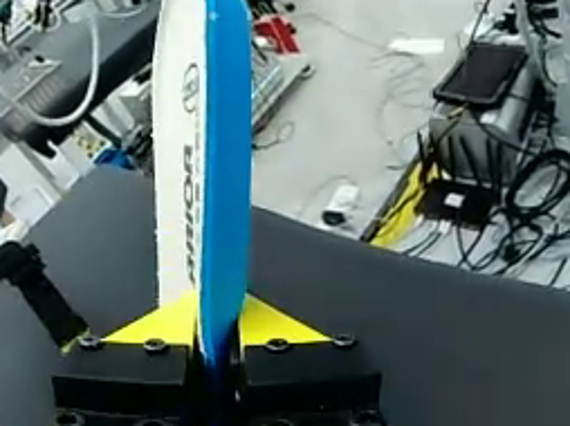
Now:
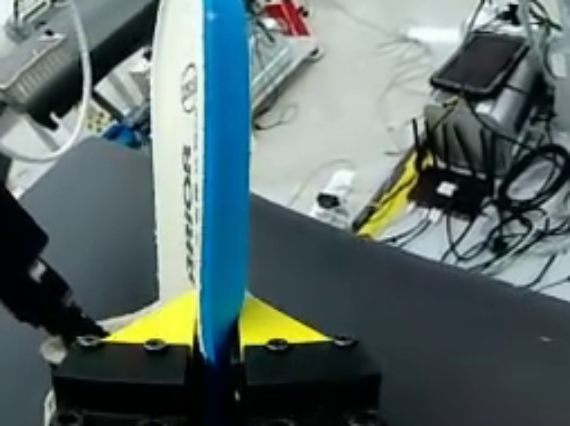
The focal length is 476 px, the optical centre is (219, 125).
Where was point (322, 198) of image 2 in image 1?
[326, 215]
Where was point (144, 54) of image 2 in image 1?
[136, 78]
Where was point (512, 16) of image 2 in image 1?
[509, 25]
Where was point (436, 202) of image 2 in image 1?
[444, 214]
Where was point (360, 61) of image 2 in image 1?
[353, 76]
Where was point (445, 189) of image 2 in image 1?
[453, 200]
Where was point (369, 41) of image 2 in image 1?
[360, 56]
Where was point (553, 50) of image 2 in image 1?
[551, 56]
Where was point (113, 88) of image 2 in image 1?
[105, 114]
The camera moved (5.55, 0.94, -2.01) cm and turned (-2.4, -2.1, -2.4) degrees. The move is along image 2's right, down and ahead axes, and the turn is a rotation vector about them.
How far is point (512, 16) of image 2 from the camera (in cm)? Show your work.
Match in image 1: (509, 25)
Lens distortion: too large to triangulate
Estimated depth ≈ 112.6 cm
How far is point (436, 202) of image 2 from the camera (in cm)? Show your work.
Match in image 1: (444, 214)
Lens distortion: too large to triangulate
Estimated depth ≈ 114.7 cm
